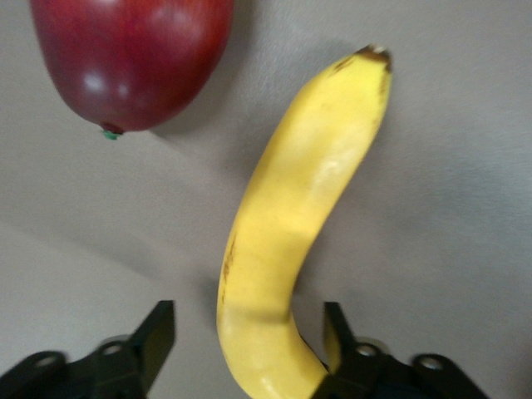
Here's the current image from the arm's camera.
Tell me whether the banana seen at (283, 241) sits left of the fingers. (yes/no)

no

